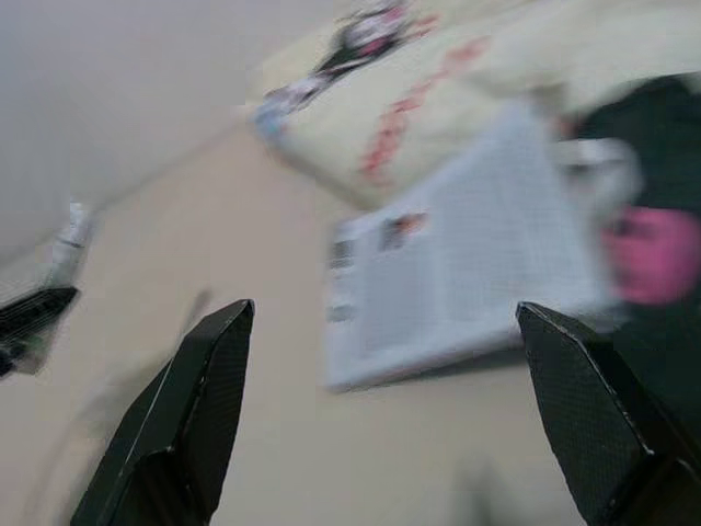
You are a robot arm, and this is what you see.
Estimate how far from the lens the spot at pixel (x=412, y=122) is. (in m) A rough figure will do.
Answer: 0.36 metres
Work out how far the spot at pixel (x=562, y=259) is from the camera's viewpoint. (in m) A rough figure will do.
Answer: 0.22 metres
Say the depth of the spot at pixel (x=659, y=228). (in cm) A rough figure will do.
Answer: 18 centimetres
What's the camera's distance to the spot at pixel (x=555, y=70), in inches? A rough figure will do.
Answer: 11 inches
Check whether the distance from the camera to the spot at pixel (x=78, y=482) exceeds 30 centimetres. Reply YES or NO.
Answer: YES
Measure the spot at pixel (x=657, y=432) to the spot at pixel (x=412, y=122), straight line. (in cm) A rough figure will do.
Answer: 32 centimetres
